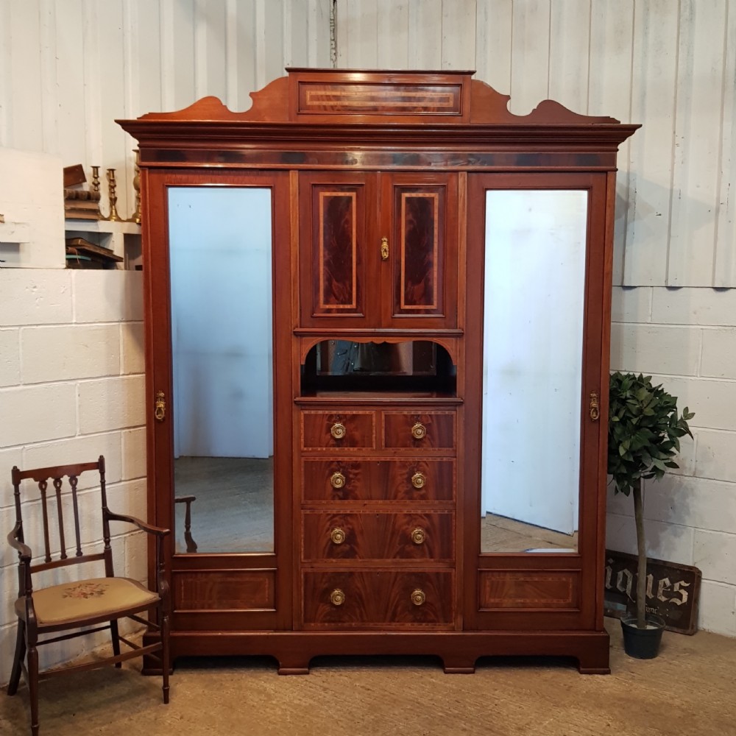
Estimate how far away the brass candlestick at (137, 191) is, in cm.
338.1
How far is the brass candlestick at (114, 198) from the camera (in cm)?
329.1
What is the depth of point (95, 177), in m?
3.256
